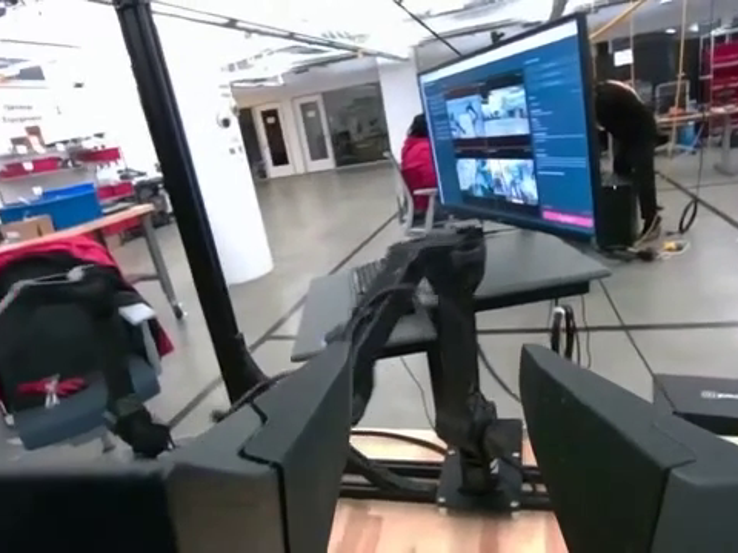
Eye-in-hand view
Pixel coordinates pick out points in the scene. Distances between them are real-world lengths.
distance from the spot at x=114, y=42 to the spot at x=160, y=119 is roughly 5.54 m
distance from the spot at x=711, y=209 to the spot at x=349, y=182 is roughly 3.86 m
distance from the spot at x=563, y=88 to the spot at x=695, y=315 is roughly 2.54 m
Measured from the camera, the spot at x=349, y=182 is 6.17 m away.
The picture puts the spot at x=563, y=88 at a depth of 0.91 m.
